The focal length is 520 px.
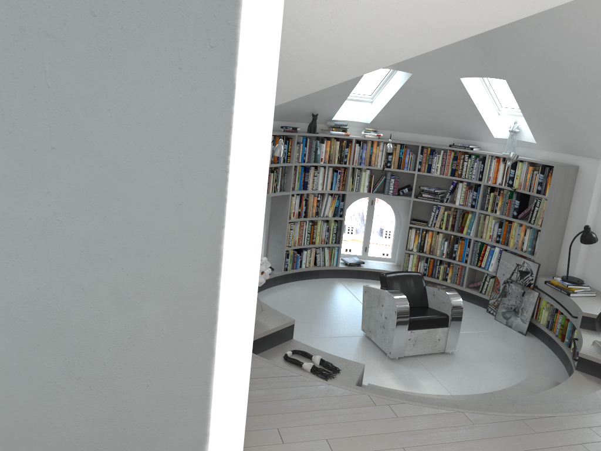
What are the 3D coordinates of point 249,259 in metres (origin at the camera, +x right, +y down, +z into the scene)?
(-0.21, 0.21, 2.18)

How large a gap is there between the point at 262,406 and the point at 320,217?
4338mm

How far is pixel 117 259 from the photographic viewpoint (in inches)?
79.7

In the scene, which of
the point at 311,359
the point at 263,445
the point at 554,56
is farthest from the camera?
the point at 554,56

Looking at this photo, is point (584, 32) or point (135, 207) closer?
point (135, 207)

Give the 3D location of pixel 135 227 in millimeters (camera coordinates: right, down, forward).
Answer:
(-640, 68, 2015)

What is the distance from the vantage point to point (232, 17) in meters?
1.94

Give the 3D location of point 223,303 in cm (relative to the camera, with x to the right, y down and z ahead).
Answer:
(-32, 39, 219)

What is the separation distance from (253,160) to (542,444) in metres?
2.40

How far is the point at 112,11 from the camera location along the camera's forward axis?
71.7 inches

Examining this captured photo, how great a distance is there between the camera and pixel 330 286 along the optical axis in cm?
722

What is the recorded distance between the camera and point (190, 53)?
6.32 ft

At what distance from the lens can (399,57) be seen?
3.36 metres

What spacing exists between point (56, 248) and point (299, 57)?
6.53 feet

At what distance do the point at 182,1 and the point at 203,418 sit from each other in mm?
1718

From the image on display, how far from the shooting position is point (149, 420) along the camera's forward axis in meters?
2.22

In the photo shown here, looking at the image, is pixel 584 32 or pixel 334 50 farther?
pixel 584 32

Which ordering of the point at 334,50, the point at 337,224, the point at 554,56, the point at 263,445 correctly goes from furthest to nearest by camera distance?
the point at 337,224 > the point at 554,56 > the point at 334,50 > the point at 263,445

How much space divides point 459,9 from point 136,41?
180 centimetres

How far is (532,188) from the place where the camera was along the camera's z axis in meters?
6.40

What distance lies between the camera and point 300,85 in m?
3.75

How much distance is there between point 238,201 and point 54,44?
859 mm

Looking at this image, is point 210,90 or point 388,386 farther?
point 388,386
